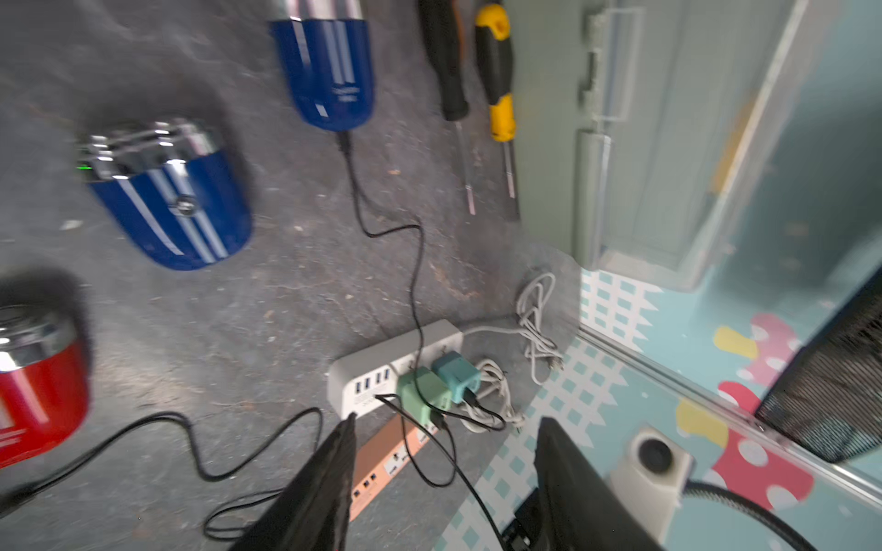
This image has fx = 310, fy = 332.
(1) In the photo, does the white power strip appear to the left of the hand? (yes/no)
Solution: yes
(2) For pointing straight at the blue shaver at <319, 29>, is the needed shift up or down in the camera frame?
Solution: Move the hand up.
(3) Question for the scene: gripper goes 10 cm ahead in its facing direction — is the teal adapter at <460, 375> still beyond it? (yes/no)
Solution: yes
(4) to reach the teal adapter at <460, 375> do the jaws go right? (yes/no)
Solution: yes
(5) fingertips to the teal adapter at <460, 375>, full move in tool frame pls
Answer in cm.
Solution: It's 1.8 cm right, 16.4 cm down and 18.9 cm forward in the gripper's frame.
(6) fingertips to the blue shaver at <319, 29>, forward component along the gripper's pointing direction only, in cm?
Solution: 13.8 cm forward.
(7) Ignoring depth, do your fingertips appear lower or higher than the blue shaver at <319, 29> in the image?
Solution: The fingertips are lower in the image.
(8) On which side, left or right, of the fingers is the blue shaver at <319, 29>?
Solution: Going by the photo, left.
